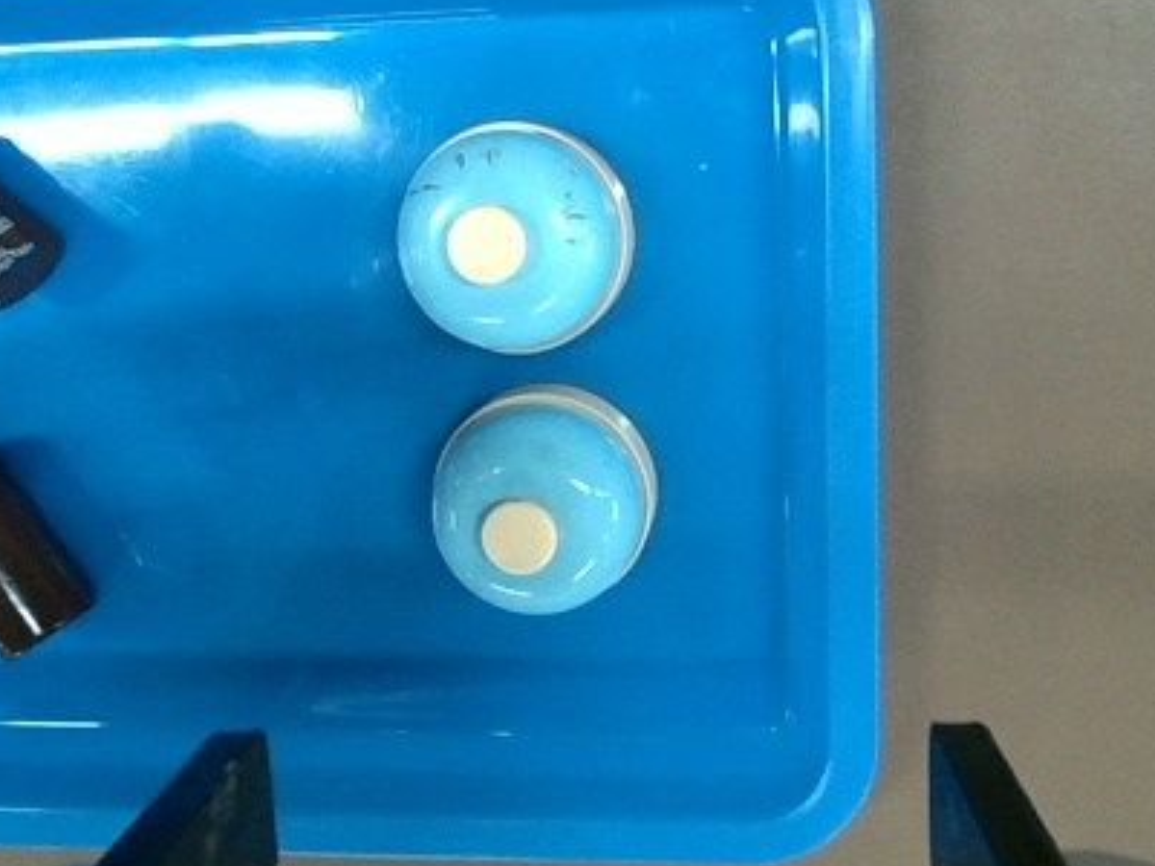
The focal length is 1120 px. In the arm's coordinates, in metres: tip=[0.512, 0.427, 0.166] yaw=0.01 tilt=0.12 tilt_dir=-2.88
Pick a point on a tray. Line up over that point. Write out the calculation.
Tray: pixel (321, 827)
Spot straight below the gripper: (697, 462)
Gap right in the picture ~ -0.108 m
Gap up in the picture ~ -0.104 m
Picture right, in the arm's axes = (cos(yaw), sin(yaw)) = (cos(0.01), sin(0.01)) = (1.000, 0.010)
Picture up, in the arm's axes = (-sin(yaw), cos(yaw)) = (-0.010, 1.000)
Move = gap right * picture right + gap up * picture up = -0.108 * (1.000, 0.010) + (-0.104) * (-0.010, 1.000) = (-0.107, -0.105) m
New position = tip + move = (0.512, 0.427) + (-0.107, -0.105) = (0.405, 0.322) m
Distance to move = sqrt((-0.107)**2 + (-0.105)**2) = 0.150 m
Already lined up (within 0.02 m)? 0.150 >= 0.02, so no
